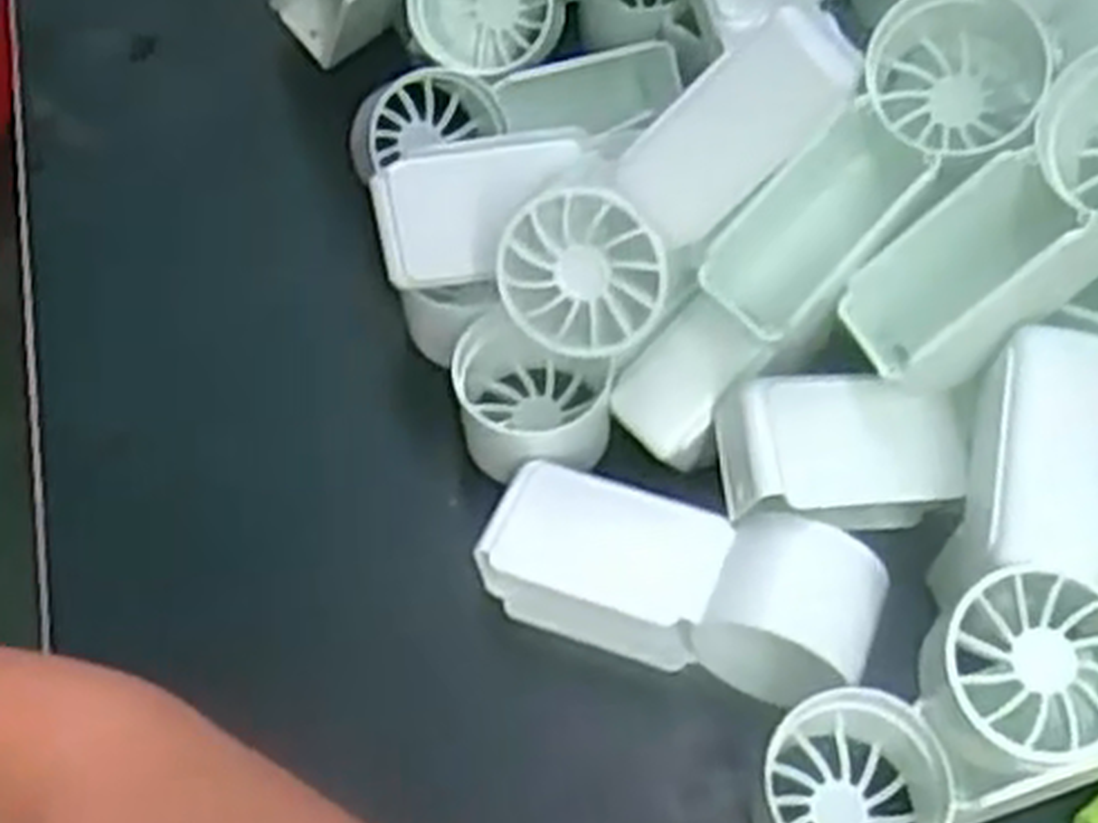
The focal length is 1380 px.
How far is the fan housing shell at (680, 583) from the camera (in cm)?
32.9
